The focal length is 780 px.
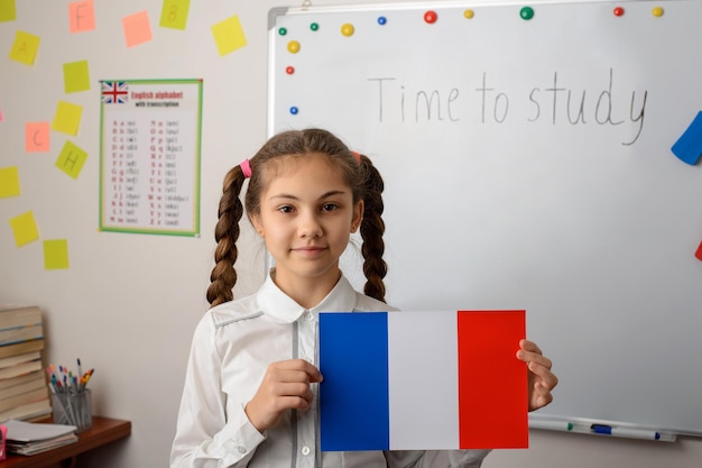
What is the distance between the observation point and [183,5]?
2.18 m

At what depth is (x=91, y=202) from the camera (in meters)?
2.34

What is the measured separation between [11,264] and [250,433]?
166 centimetres

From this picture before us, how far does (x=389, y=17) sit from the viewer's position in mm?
1944

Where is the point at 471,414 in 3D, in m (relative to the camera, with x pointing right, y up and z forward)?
(0.17, -0.26, 1.12)

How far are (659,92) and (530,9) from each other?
0.35 metres

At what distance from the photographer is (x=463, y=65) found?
1886mm

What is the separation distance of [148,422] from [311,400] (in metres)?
1.36

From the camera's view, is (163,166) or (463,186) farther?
(163,166)

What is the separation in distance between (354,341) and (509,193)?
0.88m

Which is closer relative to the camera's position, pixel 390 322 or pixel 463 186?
pixel 390 322

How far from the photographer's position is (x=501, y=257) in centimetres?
187

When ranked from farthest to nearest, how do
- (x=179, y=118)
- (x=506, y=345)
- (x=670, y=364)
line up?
1. (x=179, y=118)
2. (x=670, y=364)
3. (x=506, y=345)

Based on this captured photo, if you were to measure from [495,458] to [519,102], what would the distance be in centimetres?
86

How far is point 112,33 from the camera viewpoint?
2.28m

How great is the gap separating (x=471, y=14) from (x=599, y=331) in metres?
0.81

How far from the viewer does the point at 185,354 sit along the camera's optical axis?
7.28 ft

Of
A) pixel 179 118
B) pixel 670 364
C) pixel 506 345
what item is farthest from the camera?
pixel 179 118

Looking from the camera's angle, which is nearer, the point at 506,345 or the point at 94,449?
the point at 506,345

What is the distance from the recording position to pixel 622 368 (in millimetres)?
1788

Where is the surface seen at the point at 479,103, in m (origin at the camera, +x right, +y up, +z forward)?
(0.31, 0.31, 1.88)

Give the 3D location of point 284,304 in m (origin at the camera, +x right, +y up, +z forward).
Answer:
(-0.10, -0.11, 1.21)

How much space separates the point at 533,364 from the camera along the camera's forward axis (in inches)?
42.6
